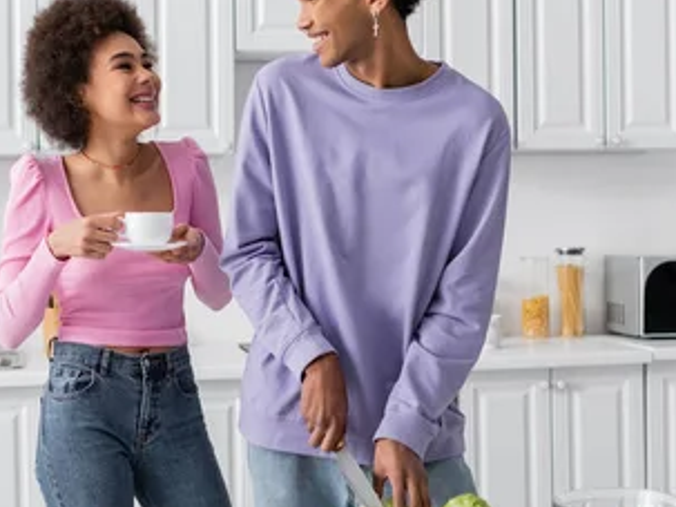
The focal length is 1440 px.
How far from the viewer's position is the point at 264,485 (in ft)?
6.51

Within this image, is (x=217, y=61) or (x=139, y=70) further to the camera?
(x=217, y=61)

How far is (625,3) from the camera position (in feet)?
13.2

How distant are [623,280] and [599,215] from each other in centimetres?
30

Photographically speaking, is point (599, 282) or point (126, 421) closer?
point (126, 421)

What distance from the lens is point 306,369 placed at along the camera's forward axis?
6.13 ft

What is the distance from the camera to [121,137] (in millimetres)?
2301

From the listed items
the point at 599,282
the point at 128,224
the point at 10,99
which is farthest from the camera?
the point at 599,282

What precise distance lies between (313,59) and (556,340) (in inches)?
88.3

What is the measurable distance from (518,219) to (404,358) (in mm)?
2434

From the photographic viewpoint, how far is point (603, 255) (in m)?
4.37

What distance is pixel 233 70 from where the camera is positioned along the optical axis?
12.6 ft

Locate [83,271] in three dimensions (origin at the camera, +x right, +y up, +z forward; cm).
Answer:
(-39, -3, 221)

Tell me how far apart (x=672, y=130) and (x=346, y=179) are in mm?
2347

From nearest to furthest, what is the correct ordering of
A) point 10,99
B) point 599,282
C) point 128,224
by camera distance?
1. point 128,224
2. point 10,99
3. point 599,282

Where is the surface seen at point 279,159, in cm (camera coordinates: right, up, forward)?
(-8, 13, 198)

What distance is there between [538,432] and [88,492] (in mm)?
1861

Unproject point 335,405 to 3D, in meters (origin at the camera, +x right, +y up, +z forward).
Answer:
(0.00, -0.19, 1.85)

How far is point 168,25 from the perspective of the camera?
3.75 m

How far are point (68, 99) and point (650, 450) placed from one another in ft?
6.90

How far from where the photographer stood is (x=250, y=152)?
78.1 inches

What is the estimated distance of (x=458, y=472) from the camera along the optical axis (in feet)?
6.62
